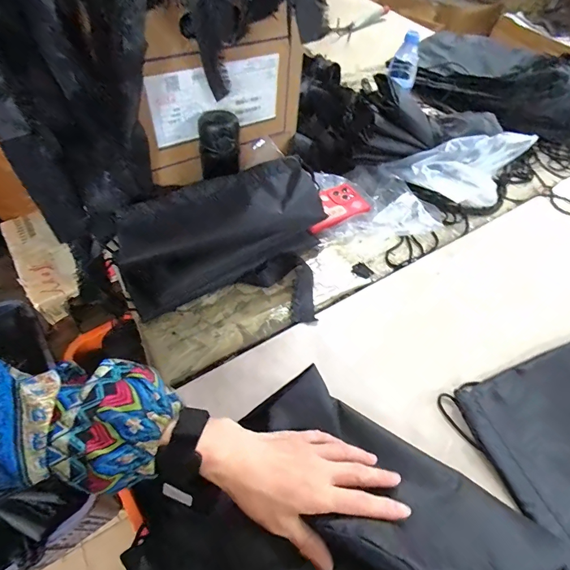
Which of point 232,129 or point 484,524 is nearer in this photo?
point 484,524

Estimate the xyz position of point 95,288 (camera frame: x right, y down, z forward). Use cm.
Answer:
(-33.2, 0.5, 64.6)

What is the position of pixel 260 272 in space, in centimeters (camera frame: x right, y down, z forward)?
(-3.6, -1.8, 54.7)

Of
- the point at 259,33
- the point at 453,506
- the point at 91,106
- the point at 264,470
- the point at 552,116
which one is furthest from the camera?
the point at 552,116

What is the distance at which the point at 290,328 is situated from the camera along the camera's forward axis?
0.490m

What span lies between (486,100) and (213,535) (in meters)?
0.966

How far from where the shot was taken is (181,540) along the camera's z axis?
0.347 metres

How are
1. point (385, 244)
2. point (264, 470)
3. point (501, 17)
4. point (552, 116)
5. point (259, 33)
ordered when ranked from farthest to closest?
1. point (501, 17)
2. point (552, 116)
3. point (385, 244)
4. point (259, 33)
5. point (264, 470)

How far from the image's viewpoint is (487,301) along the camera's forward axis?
53.7 cm

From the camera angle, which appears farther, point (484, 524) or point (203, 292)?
point (203, 292)

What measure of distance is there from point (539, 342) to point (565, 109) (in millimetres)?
594

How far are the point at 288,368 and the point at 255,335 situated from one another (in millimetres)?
66

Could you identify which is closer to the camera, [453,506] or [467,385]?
[453,506]

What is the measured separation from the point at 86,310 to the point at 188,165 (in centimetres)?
49.9

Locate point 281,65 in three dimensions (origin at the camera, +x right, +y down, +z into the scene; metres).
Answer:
(-0.005, -0.340, 0.573)

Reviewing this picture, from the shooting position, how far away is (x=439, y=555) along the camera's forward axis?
298 mm

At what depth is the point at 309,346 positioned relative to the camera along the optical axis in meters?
0.475

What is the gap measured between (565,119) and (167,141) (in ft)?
2.702

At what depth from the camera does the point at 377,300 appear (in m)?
0.521

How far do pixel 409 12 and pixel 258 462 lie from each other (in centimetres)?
242.5

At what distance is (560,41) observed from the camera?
6.036 feet

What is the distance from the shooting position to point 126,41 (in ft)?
1.347

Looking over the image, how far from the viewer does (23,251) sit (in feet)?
2.898
